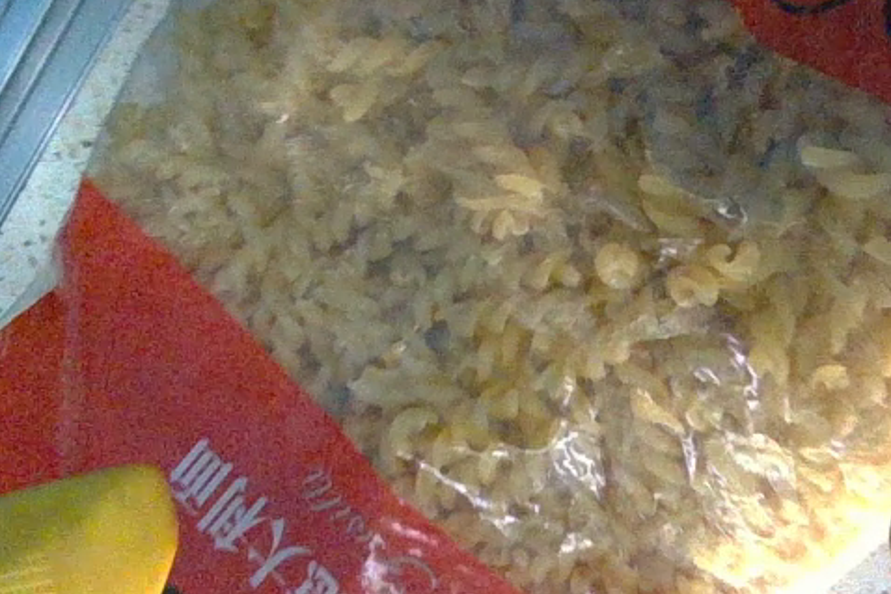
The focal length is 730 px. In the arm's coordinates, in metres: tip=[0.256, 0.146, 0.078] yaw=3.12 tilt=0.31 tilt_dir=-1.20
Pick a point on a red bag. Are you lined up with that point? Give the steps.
Red bag: at (537, 226)
Where the gripper would land: (550, 415)
Offset right in the image ≈ -0.003 m
Offset up in the image ≈ 0.032 m
Image right, in the arm's axes = (cos(yaw), sin(yaw)) = (cos(3.12), sin(3.12)) = (-1.000, 0.022)
Image up, in the arm's axes = (-sin(yaw), cos(yaw)) = (-0.022, -1.000)
Move = offset right * image right + offset up * image up = -0.003 * (-1.000, 0.022) + 0.032 * (-0.022, -1.000) = (0.002, -0.032) m
New position = tip + move = (0.256, 0.146) + (0.002, -0.032) = (0.258, 0.114) m
Length of the move = sqrt(0.002^2 + (-0.032)^2) = 0.032 m
Lined up (within 0.02 m)? 0.032 >= 0.02, so no
